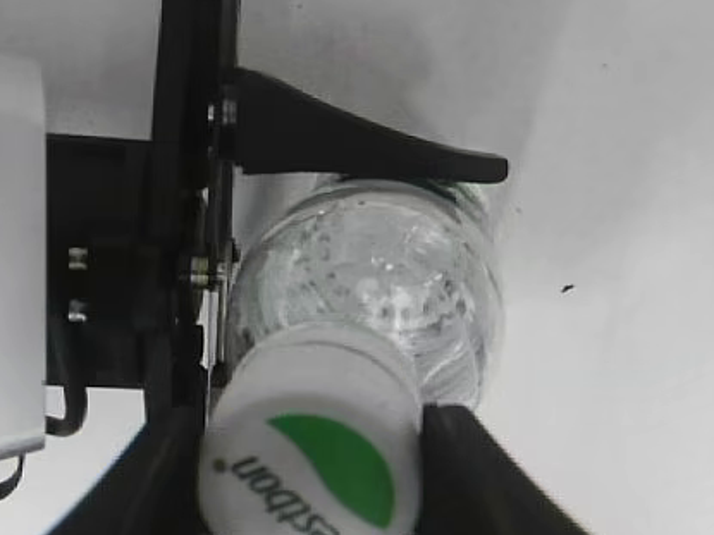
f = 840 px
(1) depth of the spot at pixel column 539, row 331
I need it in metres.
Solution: 0.285 metres
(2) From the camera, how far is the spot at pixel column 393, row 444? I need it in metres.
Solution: 0.109 metres
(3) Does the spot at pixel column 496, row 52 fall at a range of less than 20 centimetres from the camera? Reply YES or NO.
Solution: NO
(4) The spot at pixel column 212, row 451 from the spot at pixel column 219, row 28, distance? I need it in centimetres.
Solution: 13.3 centimetres
